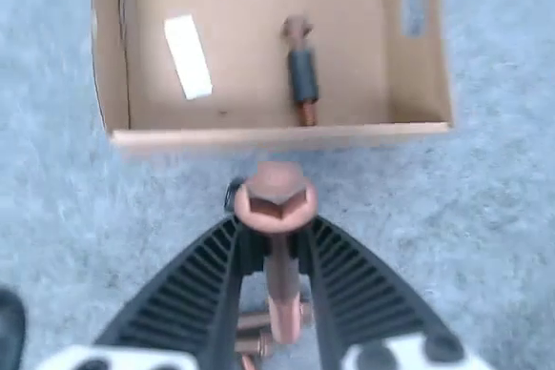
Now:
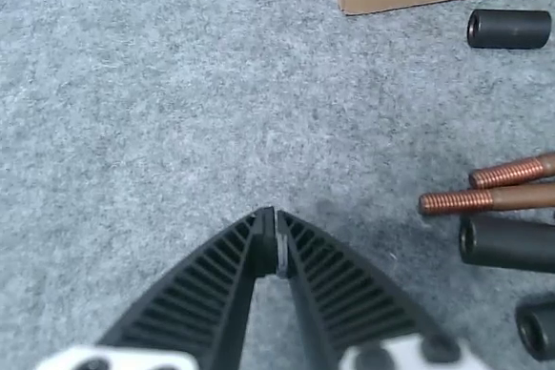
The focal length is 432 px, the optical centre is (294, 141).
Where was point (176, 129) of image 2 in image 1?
out of view
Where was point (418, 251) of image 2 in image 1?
hidden
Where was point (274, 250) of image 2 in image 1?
moved
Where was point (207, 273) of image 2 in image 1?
on the gripper
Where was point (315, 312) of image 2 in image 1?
on the gripper
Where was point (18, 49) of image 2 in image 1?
out of view
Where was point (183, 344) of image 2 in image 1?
on the gripper
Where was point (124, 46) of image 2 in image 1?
out of view
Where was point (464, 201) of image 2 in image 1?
hidden
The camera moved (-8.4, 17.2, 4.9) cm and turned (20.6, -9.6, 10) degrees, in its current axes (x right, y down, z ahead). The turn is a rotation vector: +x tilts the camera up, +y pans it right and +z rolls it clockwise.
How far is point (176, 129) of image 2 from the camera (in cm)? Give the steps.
In image 1: out of view, so can't triangulate
Depth by eye: about 14.6 cm
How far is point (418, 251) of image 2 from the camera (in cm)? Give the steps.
In image 1: hidden, so can't triangulate
Depth by eye: about 14.2 cm
